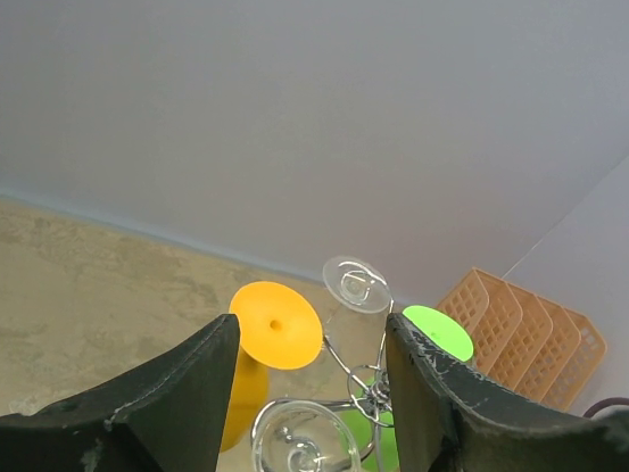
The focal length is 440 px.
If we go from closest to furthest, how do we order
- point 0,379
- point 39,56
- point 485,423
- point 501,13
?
point 485,423 < point 0,379 < point 39,56 < point 501,13

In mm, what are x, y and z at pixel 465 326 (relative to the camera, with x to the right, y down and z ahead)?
(253, 152, 724)

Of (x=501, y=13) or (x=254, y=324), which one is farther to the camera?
(x=501, y=13)

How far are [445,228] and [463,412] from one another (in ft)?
3.104

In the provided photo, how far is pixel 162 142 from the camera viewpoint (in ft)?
2.432

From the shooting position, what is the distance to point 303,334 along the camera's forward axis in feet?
1.085

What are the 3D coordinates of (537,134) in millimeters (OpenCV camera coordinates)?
(440, -200, 852)

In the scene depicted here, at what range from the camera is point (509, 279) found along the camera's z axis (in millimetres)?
1108

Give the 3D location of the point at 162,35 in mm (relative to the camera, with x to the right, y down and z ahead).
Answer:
(-215, -283, 640)

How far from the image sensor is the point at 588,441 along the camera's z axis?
0.037 metres

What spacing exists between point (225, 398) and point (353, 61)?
26.26 inches

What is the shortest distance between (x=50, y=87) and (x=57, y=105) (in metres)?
0.028

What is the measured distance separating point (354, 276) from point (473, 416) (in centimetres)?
34.9

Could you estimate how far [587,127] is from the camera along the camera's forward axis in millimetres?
860

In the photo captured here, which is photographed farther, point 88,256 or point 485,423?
point 88,256

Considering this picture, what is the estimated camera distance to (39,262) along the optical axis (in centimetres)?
66.8

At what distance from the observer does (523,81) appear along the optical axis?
77.2 centimetres

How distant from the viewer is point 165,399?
0.270 ft

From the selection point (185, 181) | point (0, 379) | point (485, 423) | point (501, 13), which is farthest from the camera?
point (185, 181)

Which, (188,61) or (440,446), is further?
(188,61)

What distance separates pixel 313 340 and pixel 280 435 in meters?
0.086

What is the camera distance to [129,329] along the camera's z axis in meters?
0.657

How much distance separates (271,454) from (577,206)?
0.999m
